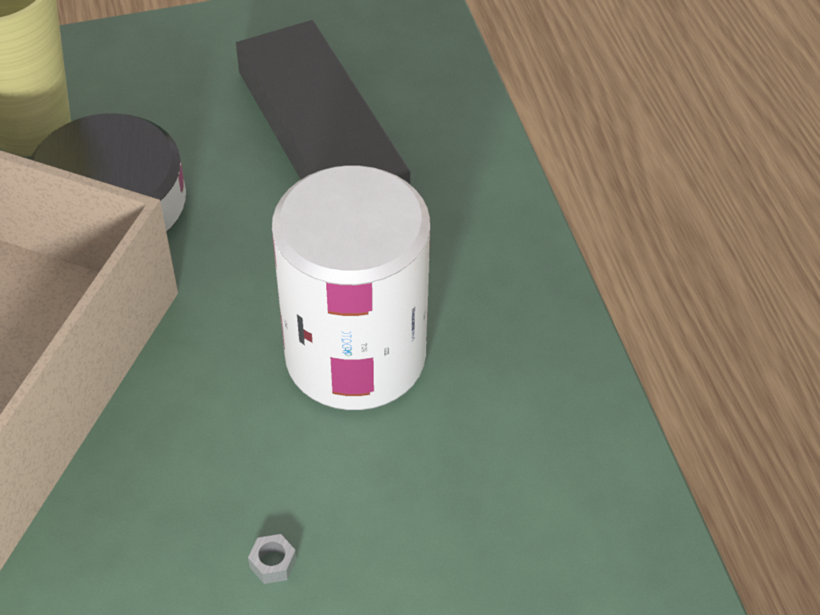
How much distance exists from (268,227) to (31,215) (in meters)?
0.131

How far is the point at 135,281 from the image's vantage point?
700 mm

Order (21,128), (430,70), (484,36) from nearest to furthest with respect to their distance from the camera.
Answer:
(21,128) → (430,70) → (484,36)

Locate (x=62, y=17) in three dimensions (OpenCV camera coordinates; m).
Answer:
(-0.513, -0.429, 2.043)

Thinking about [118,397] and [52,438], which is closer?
[52,438]

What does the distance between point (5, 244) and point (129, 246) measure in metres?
0.129

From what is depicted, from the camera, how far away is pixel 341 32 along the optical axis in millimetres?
892

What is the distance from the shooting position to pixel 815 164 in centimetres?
187.2

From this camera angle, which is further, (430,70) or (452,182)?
(430,70)

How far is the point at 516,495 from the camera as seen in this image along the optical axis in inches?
26.79

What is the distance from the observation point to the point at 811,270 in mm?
1756

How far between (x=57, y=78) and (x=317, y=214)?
0.231 metres

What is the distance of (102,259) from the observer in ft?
2.464

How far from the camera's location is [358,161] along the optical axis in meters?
0.783

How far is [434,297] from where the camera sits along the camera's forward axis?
2.484ft

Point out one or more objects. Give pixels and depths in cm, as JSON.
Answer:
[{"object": "can", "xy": [352, 285], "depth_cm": 62.7}]

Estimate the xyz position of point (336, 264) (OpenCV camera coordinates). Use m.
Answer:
(-0.033, -0.019, 0.627)

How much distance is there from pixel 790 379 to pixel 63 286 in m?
1.107
